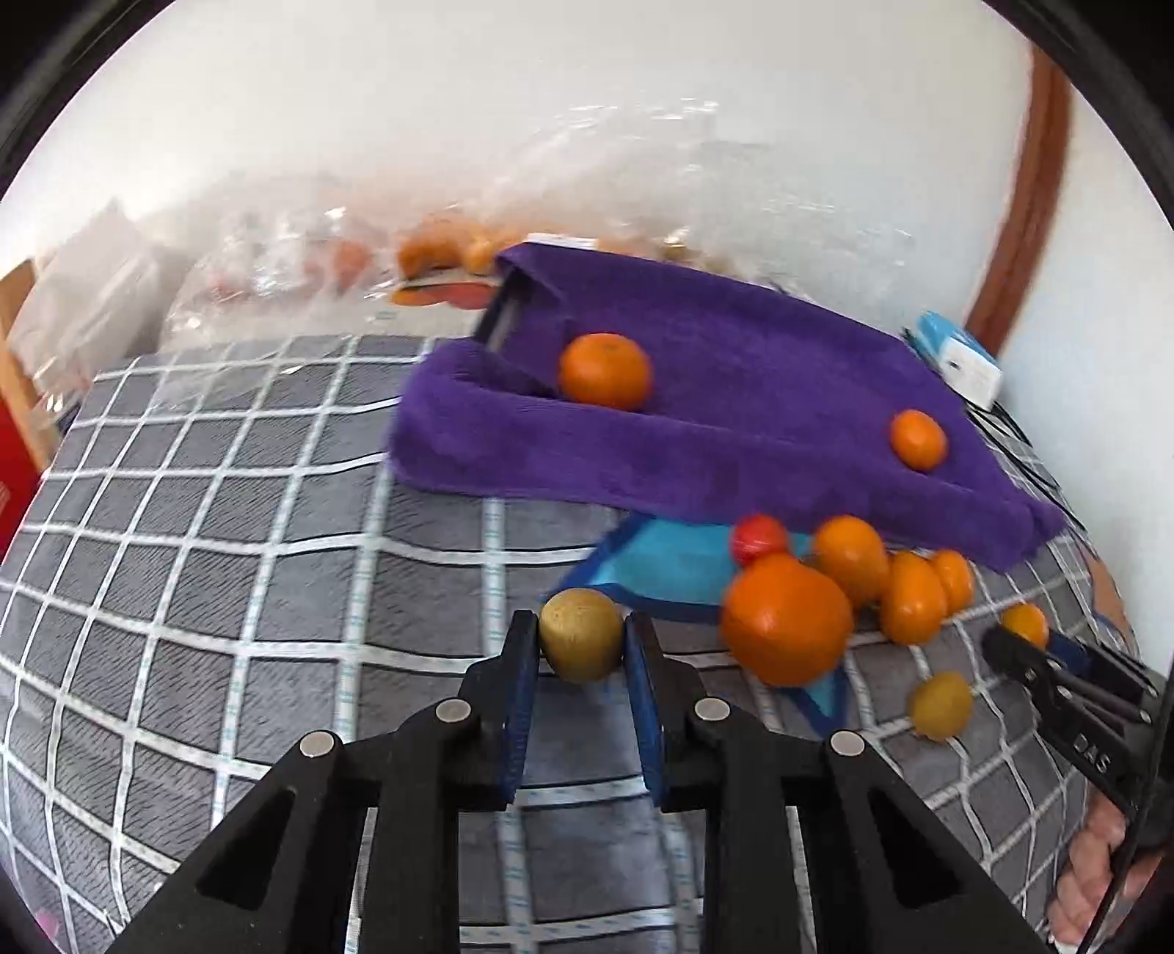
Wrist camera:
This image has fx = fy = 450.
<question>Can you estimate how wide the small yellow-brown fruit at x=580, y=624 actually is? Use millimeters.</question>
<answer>Just about 20 mm.</answer>
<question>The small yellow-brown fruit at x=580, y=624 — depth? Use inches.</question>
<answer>About 4.2 in.</answer>
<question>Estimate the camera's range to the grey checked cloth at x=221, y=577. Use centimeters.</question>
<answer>About 12.1 cm.</answer>
